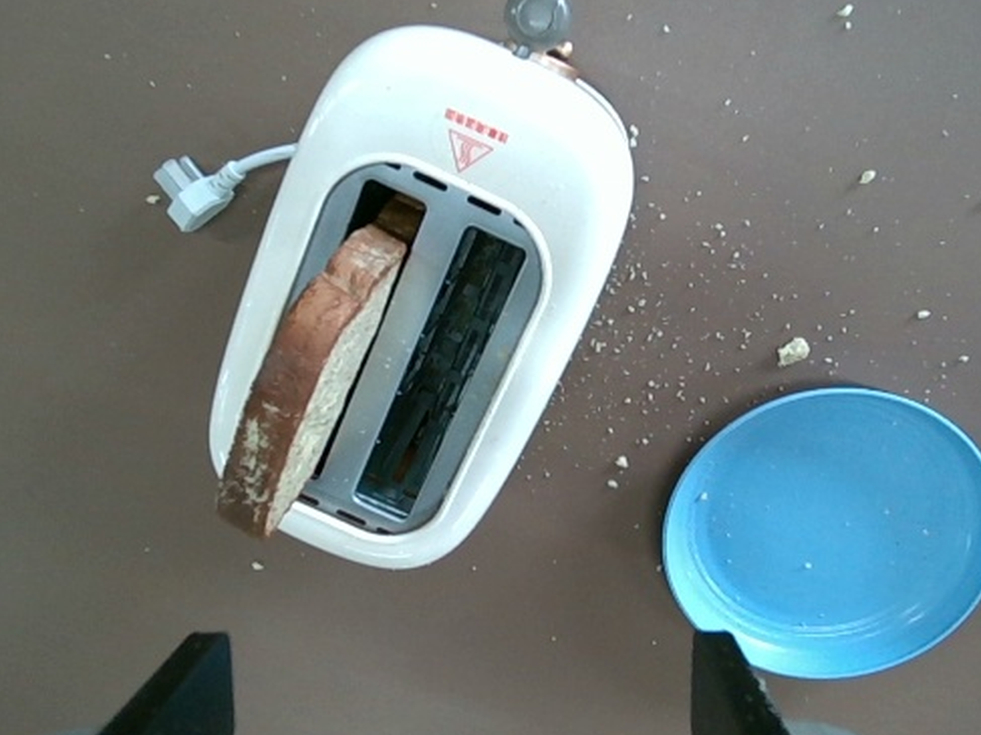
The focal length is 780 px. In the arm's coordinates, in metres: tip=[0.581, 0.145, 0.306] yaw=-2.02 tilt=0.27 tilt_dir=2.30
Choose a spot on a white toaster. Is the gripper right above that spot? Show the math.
White toaster: pixel (548, 202)
Where the gripper would land: (527, 384)
Offset right in the image ≈ 0.009 m
Offset up in the image ≈ 0.072 m
Image right, in the arm's axes = (cos(yaw), sin(yaw)) = (cos(-2.02), sin(-2.02)) = (-0.434, -0.901)
Image up, in the arm's axes = (-sin(yaw), cos(yaw)) = (0.901, -0.434)
Move = offset right × image right + offset up × image up = 0.009 × (-0.434, -0.901) + 0.072 × (0.901, -0.434) = (0.061, -0.039) m
Target = tip + move = (0.581, 0.145) + (0.061, -0.039) = (0.642, 0.106) m
Distance to move = √(0.061² + (-0.039)²) = 0.072 m
Lined up (within 0.02 m)? 0.072 ≥ 0.02, so no
